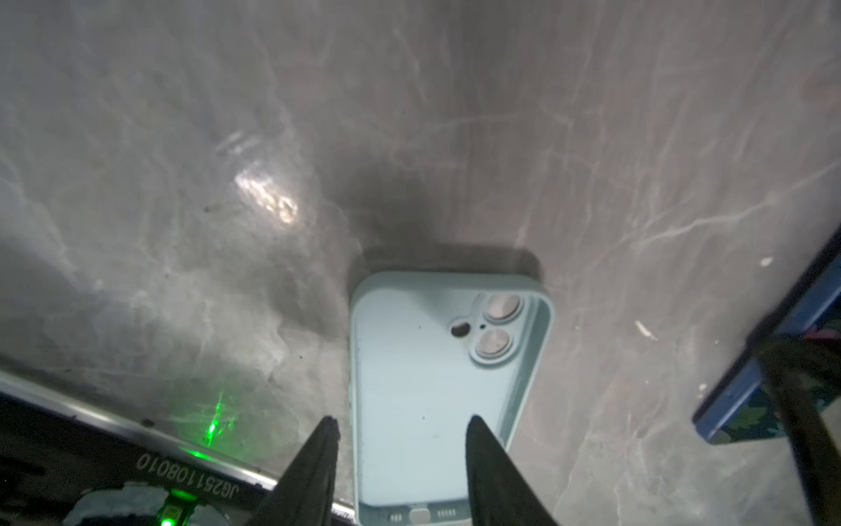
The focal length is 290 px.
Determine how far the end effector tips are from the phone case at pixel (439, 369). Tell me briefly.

From the fingertips, the distance to the phone case at pixel (439, 369) comes to 3.5cm.

